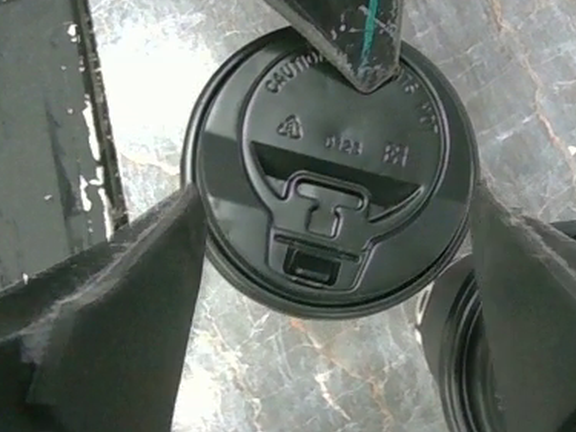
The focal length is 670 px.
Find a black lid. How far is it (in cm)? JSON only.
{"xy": [331, 169], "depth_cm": 19.2}
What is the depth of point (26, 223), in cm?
29.1
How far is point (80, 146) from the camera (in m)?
0.299
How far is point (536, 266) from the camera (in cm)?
9.7
